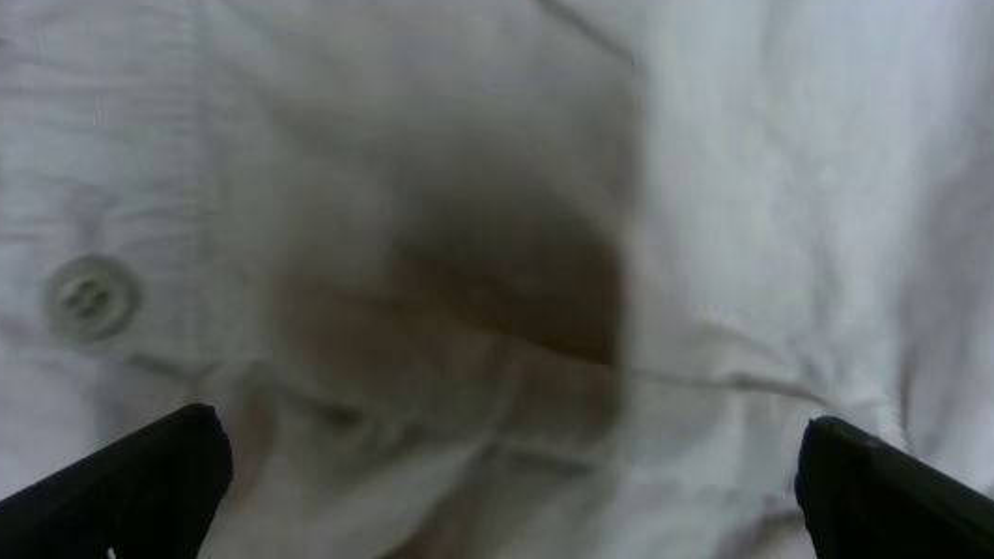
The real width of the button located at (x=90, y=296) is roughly 2.2 cm.
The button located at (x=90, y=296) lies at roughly 13.6 cm from the camera.
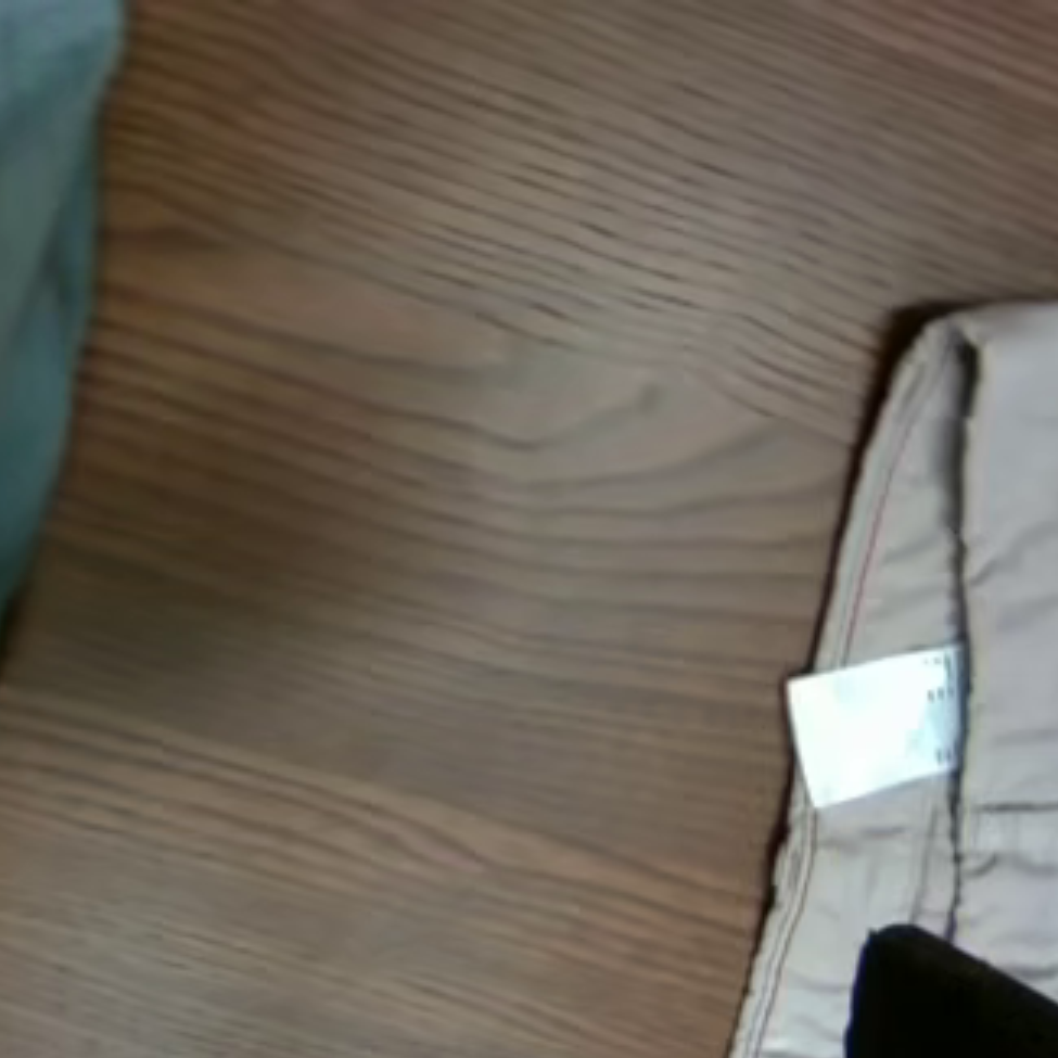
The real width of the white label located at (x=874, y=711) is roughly 4.6 cm.
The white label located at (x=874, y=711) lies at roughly 28.3 cm from the camera.
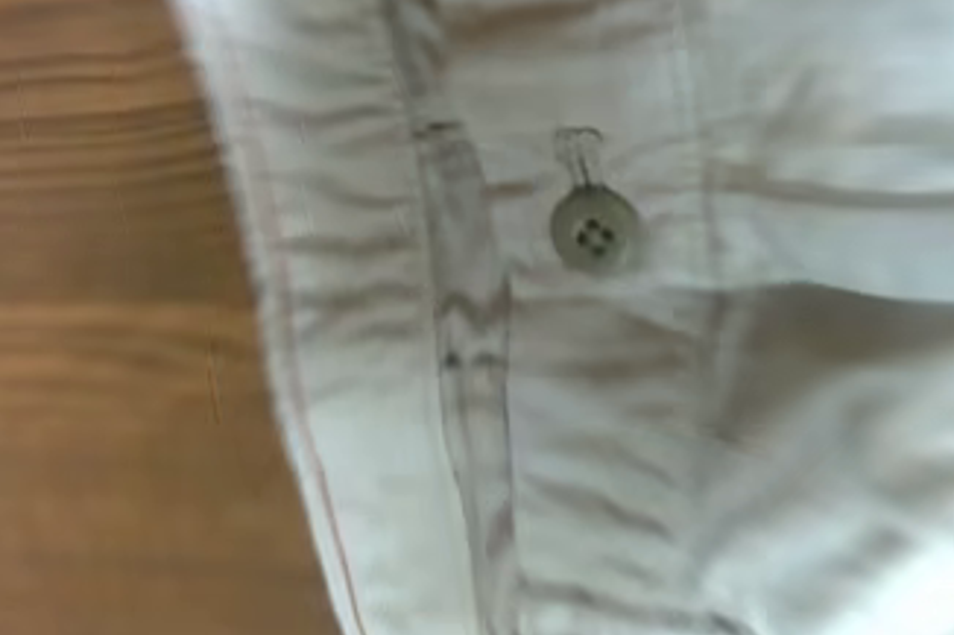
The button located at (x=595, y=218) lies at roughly 18.3 cm from the camera.
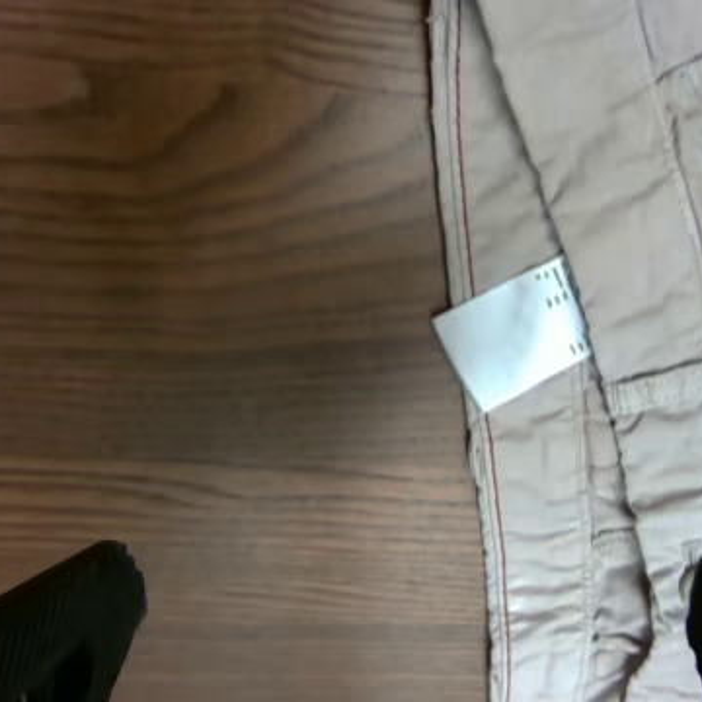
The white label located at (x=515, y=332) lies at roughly 20.7 cm from the camera.
